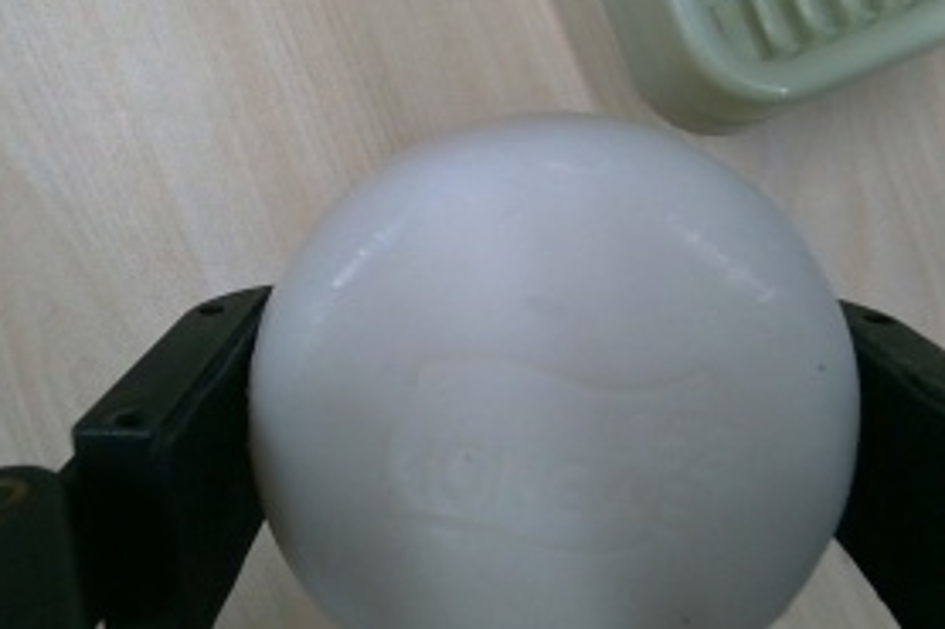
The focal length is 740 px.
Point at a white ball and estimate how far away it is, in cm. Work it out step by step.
Position in the image: (555, 389)
Edge pixels: (253, 401), (854, 401)
Size in pixels = 854 - 253 = 601 px
Actual size ≈ 5.9 cm
Depth = focal length × actual size / size in pixels = 740 × 5.9 / 601 = 7.3 cm
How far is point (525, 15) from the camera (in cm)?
17.2
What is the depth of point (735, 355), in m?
0.068
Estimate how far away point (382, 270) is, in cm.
6.9
